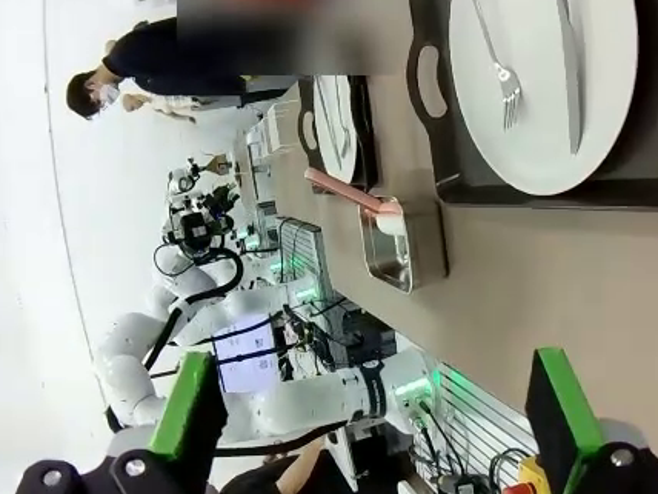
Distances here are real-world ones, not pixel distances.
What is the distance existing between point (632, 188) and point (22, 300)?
503.4 centimetres

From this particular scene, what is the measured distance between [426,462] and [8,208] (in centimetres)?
444.4

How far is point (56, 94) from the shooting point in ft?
14.712

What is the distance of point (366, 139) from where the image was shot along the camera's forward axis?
2.971 ft

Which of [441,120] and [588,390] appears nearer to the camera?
[588,390]

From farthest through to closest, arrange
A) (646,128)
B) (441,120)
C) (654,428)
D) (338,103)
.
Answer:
1. (338,103)
2. (441,120)
3. (654,428)
4. (646,128)

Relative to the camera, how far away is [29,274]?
14.568 ft

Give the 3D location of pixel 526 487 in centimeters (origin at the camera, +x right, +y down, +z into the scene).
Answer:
(28.5, 36.1, 74.0)

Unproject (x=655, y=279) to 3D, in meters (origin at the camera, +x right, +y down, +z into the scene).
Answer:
(0.240, 0.027, 0.362)

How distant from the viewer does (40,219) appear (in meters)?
4.479

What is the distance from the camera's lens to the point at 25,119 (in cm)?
440.7

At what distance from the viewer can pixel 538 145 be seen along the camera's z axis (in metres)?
0.449

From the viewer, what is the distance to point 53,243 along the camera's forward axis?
14.804ft

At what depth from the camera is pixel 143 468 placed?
0.316 ft

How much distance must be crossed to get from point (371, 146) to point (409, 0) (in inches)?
12.67

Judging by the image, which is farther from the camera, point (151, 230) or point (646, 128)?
point (151, 230)

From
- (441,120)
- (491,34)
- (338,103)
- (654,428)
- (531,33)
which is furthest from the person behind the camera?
(338,103)

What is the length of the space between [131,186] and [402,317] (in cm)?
435.0

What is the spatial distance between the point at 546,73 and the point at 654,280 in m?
0.190

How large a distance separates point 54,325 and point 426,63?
4703 mm

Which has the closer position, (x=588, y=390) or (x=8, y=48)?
(x=588, y=390)

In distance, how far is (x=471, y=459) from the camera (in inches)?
42.73

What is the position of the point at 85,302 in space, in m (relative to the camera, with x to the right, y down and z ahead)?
(-2.160, 0.503, 4.606)
